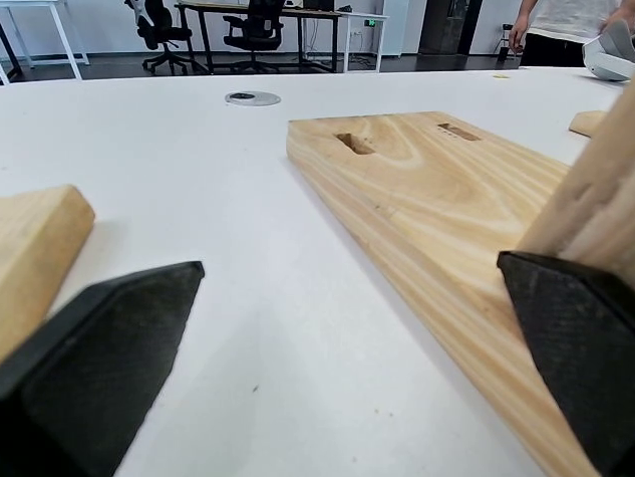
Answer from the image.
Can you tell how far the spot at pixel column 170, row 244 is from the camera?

I'd estimate 0.149 metres.

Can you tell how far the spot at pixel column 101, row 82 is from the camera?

I'd estimate 0.356 metres.

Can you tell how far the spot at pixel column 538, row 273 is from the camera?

I'd estimate 0.070 metres.

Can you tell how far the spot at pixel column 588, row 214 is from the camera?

I'd estimate 0.063 metres.

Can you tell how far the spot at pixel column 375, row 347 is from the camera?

I'd estimate 0.106 metres.

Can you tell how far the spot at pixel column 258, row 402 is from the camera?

I'd estimate 0.090 metres.

